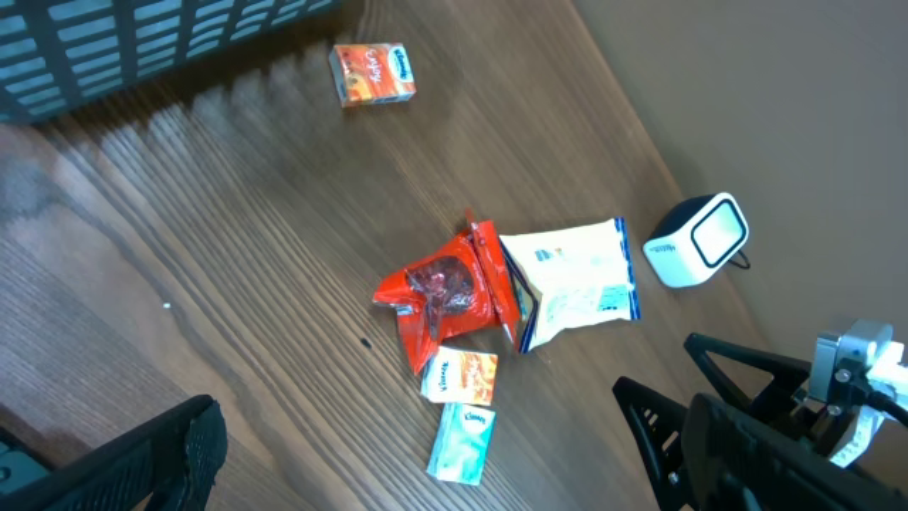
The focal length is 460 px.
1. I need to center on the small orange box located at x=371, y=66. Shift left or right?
Left.
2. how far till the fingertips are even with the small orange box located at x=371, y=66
399 mm.
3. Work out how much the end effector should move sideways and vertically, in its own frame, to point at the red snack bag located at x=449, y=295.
5 mm left / 151 mm down.
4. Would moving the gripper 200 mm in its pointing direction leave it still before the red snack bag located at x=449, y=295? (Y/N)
Y.
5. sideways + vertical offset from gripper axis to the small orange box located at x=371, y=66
79 mm left / 43 mm up.
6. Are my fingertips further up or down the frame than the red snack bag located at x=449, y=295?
Down.
